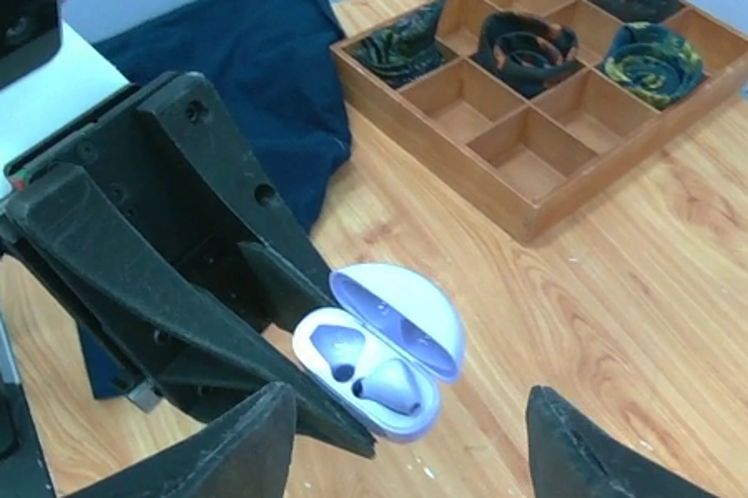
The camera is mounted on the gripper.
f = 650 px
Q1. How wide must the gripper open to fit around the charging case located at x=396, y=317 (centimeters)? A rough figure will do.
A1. approx. 4 cm

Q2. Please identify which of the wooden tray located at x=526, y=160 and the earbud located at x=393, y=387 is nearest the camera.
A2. the earbud

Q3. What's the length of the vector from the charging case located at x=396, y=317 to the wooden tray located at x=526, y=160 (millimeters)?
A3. approx. 441 mm

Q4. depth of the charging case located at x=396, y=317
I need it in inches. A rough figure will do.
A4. approx. 7 in

